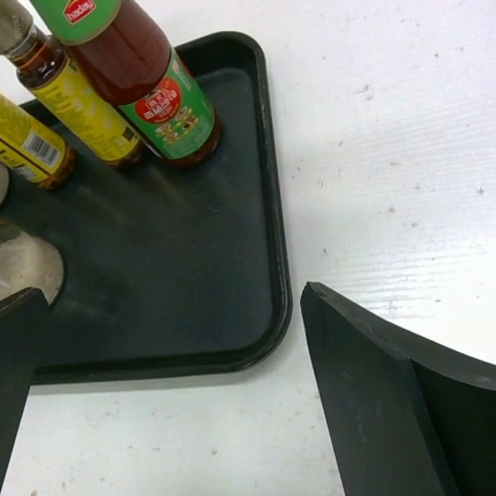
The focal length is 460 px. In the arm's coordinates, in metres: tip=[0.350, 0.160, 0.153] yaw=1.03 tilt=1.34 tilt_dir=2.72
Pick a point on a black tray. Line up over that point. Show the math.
Black tray: pixel (179, 285)
Spot straight below the gripper: (272, 355)
Gap right in the picture ≈ -0.061 m
Gap up in the picture ≈ 0.053 m
Picture right, in the arm's axes = (cos(yaw), sin(yaw)) = (cos(1.03), sin(1.03)) = (0.515, 0.857)
Picture up, in the arm's axes = (-sin(yaw), cos(yaw)) = (-0.857, 0.515)
Move = gap right × picture right + gap up × picture up = -0.061 × (0.515, 0.857) + 0.053 × (-0.857, 0.515) = (-0.077, -0.025) m
Goal = tip + move = (0.350, 0.160) + (-0.077, -0.025) = (0.273, 0.135) m
Distance to move = √((-0.077)² + (-0.025)²) = 0.081 m
Already lined up (within 0.02 m)? 0.081 ≥ 0.02, so no
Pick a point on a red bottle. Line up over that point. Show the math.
Red bottle: pixel (128, 59)
Spot straight below the gripper: (272, 355)
Gap right in the picture ≈ -0.036 m
Gap up in the picture ≈ 0.140 m
Picture right, in the arm's axes = (cos(yaw), sin(yaw)) = (cos(1.03), sin(1.03)) = (0.515, 0.857)
Picture up, in the arm's axes = (-sin(yaw), cos(yaw)) = (-0.857, 0.515)
Move = gap right × picture right + gap up × picture up = -0.036 × (0.515, 0.857) + 0.140 × (-0.857, 0.515) = (-0.139, 0.041) m
Goal = tip + move = (0.350, 0.160) + (-0.139, 0.041) = (0.211, 0.201) m
Distance to move = √((-0.139)² + 0.041²) = 0.145 m
Already lined up (within 0.02 m)? 0.145 ≥ 0.02, so no
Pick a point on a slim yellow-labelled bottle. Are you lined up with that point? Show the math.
Slim yellow-labelled bottle: pixel (25, 145)
Spot straight below the gripper: (272, 355)
Gap right in the picture ≈ -0.158 m
Gap up in the picture ≈ 0.158 m
Picture right, in the arm's axes = (cos(yaw), sin(yaw)) = (cos(1.03), sin(1.03)) = (0.515, 0.857)
Picture up, in the arm's axes = (-sin(yaw), cos(yaw)) = (-0.857, 0.515)
Move = gap right × picture right + gap up × picture up = -0.158 × (0.515, 0.857) + 0.158 × (-0.857, 0.515) = (-0.217, -0.054) m
Goal = tip + move = (0.350, 0.160) + (-0.217, -0.054) = (0.133, 0.106) m
Distance to move = √((-0.217)² + (-0.054)²) = 0.224 m
Lined up (within 0.02 m)? 0.224 ≥ 0.02, so no
